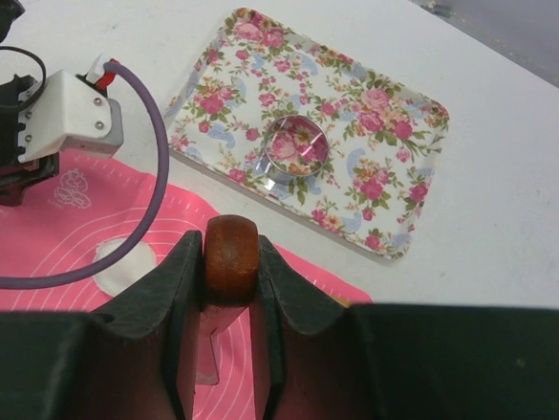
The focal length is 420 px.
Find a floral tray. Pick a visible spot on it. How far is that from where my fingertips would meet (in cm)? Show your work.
Where the fingertips would meet: pixel (225, 240), depth ≈ 14.9 cm
Floral tray: pixel (266, 76), depth ≈ 49.4 cm
Ahead = object depth - fingertip depth = 49.4 - 14.9 = 34.5 cm
Right of the fingertips ≈ 4.1 cm
Down from the fingertips ≈ -15.3 cm
Straight-line distance = √(ahead² + right² + down²) = √(34.5² + 4.1² + (-15.3)²) = 38.0 cm
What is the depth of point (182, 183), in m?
0.440
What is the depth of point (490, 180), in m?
0.491
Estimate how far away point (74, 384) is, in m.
0.032
